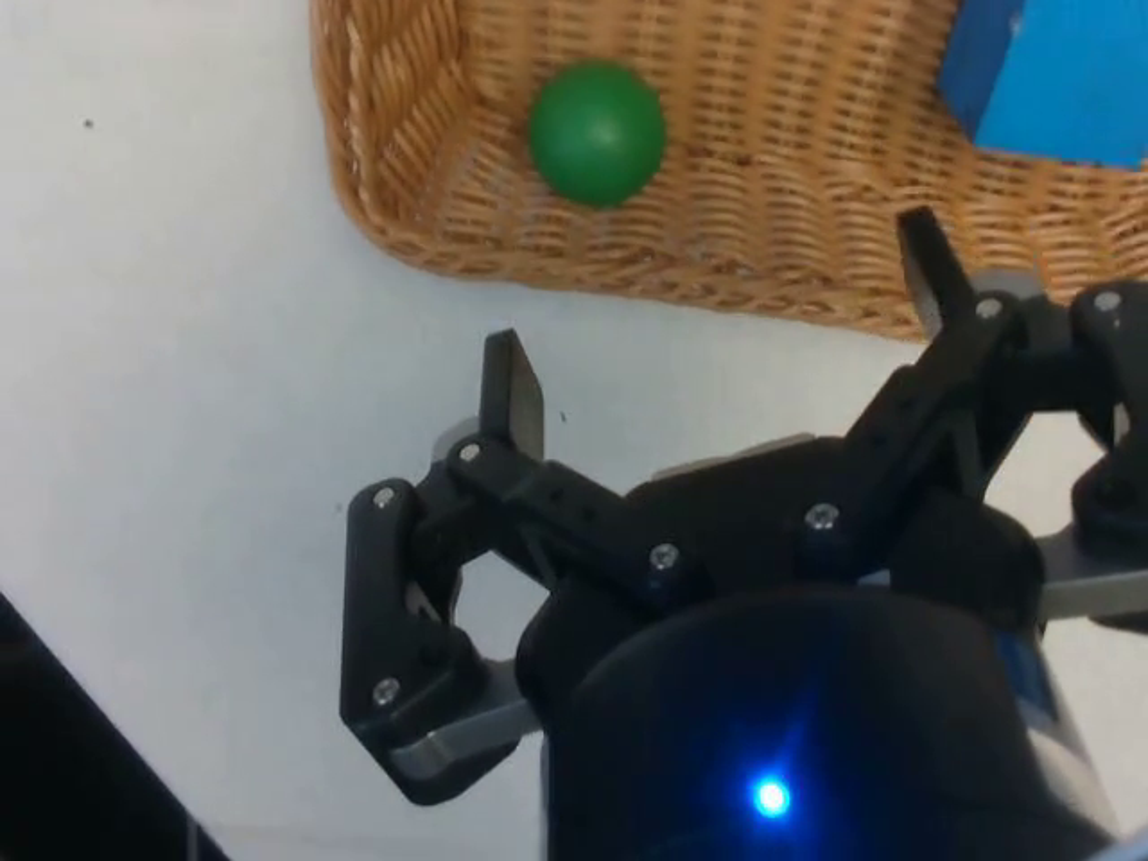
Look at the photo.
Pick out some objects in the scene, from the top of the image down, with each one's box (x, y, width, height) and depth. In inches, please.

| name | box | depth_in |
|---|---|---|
| wicker basket | [312, 0, 836, 337] | 14.2 |
| blue box | [940, 0, 208, 167] | 11.5 |
| green ball | [529, 61, 138, 147] | 13.0 |

